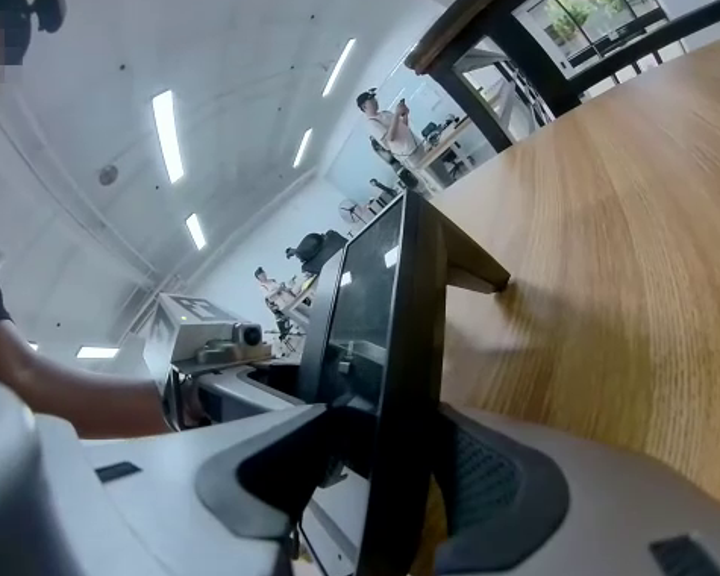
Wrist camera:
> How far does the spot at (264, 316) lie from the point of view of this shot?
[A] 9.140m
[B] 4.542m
B
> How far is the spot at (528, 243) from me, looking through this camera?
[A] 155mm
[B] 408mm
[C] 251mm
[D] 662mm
A
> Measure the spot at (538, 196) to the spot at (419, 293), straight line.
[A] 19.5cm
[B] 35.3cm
A
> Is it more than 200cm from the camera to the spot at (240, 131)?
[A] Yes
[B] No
A
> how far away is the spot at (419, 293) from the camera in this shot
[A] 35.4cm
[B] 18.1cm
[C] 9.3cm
C
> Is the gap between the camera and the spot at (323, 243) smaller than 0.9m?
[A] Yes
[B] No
B
